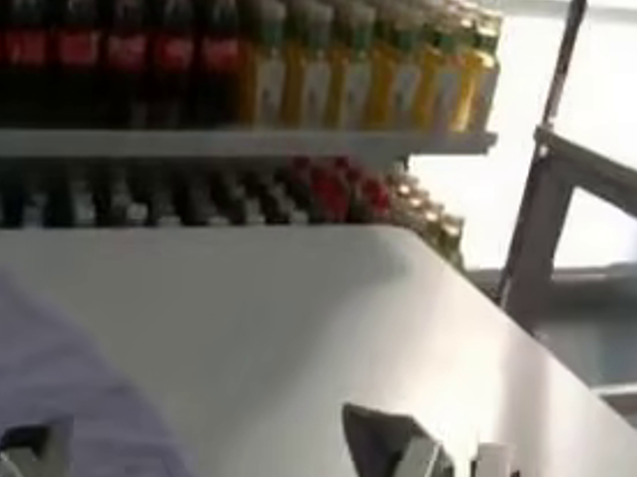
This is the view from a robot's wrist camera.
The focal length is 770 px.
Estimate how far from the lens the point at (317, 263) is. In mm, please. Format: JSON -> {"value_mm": 627}
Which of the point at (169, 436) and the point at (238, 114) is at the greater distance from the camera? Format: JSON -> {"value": "point at (238, 114)"}
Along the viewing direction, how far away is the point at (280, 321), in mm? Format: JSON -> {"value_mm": 531}
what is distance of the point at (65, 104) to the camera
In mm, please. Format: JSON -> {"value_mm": 1106}
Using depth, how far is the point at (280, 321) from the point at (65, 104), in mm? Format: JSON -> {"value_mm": 721}
